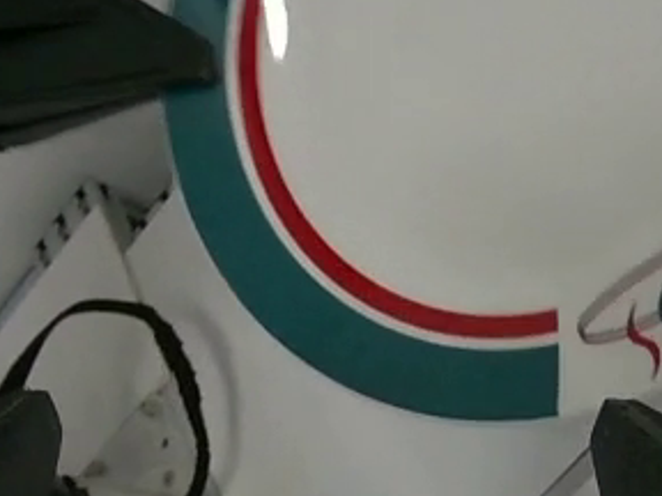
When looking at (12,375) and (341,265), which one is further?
(12,375)

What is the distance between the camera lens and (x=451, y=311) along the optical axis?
0.222 meters

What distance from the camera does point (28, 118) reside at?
278mm

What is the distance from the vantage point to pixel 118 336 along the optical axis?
2.092 feet

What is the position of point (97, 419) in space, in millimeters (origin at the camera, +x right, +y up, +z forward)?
(-161, -118, 618)

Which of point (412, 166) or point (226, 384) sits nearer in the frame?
point (412, 166)

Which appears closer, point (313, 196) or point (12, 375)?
point (313, 196)

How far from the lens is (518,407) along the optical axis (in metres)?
0.207

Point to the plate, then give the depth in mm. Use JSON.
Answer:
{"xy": [550, 31], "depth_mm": 221}

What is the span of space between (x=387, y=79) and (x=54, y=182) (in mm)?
569

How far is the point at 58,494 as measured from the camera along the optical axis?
437 millimetres

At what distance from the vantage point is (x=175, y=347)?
0.527 meters

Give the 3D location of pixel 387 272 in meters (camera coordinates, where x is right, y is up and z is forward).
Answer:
(0.015, -0.007, 0.238)

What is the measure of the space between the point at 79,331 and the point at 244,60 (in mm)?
448

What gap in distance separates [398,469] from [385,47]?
251 mm

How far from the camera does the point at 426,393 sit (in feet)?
0.725

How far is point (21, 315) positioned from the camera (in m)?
0.741
